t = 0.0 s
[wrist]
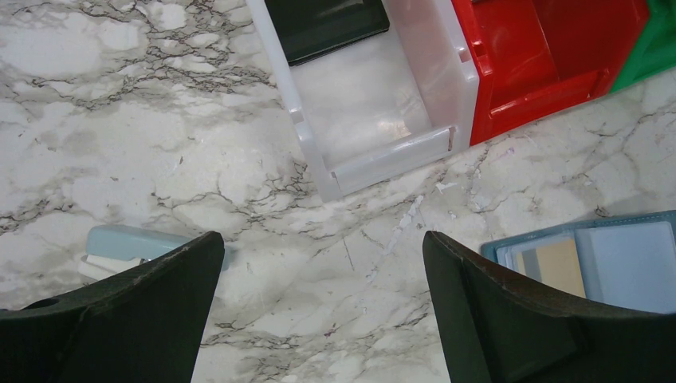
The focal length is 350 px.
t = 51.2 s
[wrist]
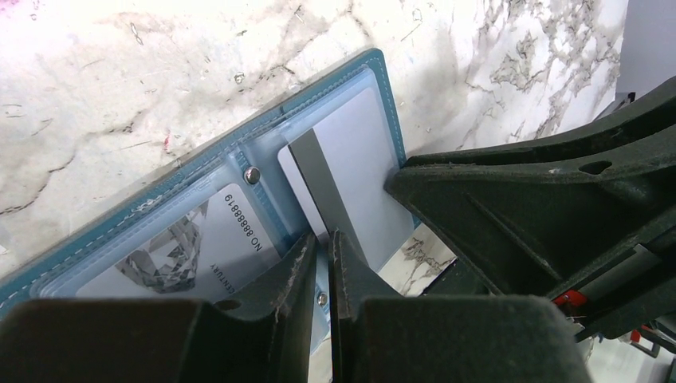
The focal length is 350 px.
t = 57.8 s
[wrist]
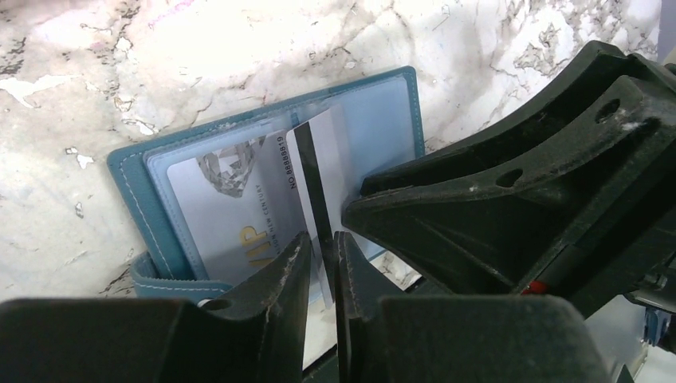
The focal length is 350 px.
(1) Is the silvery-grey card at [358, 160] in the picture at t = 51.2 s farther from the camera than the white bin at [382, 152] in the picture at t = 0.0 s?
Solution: No
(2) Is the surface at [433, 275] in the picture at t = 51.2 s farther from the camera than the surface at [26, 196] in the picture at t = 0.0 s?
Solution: No
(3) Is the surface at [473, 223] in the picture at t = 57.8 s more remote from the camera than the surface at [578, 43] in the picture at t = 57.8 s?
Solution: No
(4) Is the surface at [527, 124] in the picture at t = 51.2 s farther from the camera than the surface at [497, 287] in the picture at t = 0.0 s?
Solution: Yes
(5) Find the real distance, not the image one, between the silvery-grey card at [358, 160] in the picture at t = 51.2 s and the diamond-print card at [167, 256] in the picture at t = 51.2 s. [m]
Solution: 0.09
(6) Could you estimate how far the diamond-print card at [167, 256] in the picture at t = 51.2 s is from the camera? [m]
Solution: 0.11
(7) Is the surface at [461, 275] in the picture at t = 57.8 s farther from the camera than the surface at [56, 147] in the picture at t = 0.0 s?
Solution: No
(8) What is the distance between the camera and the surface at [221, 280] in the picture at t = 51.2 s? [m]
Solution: 0.12
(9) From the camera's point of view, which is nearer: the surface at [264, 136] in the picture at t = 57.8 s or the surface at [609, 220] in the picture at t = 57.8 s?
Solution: surface at [609, 220] in the picture at t = 57.8 s
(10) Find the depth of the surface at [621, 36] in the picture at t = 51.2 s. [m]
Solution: 0.42
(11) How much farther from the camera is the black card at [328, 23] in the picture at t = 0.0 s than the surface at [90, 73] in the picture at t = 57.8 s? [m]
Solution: 0.16
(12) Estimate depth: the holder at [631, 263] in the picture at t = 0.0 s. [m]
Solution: 0.27
